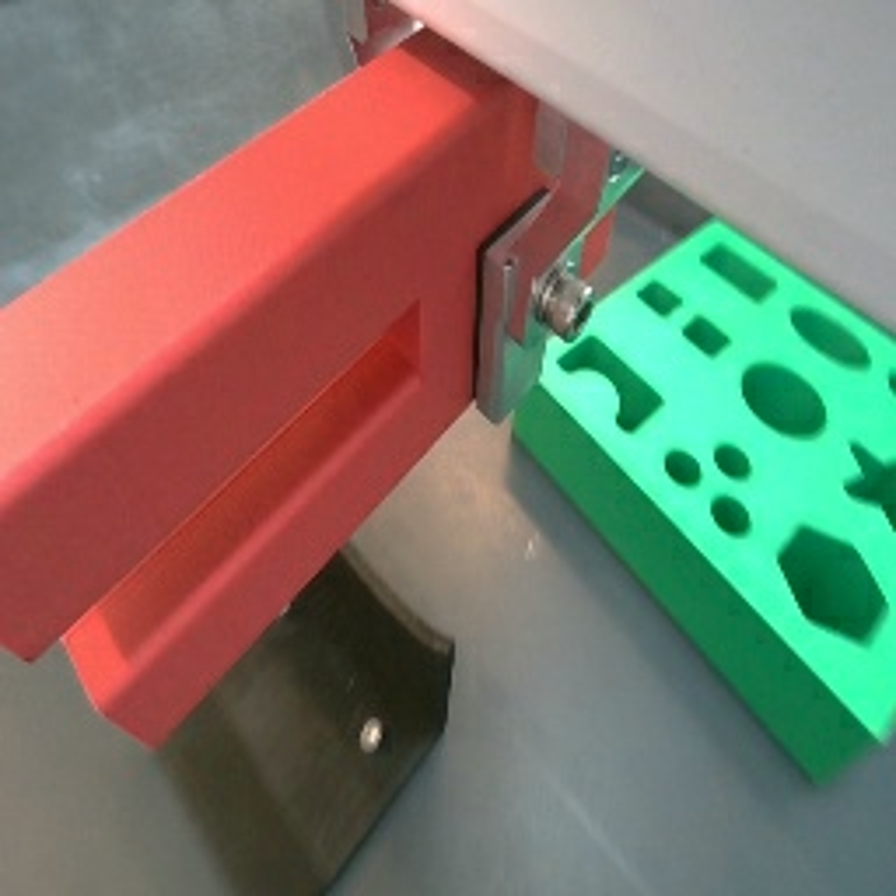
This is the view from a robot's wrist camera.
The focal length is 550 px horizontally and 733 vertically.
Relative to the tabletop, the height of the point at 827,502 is 5 cm.
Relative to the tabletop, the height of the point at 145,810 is 0 cm.
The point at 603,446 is 5 cm above the tabletop.
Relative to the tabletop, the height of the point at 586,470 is 3 cm.
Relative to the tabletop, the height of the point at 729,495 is 5 cm.
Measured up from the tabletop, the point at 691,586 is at 3 cm.
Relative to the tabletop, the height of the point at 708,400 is 5 cm.
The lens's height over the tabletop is 29 cm.
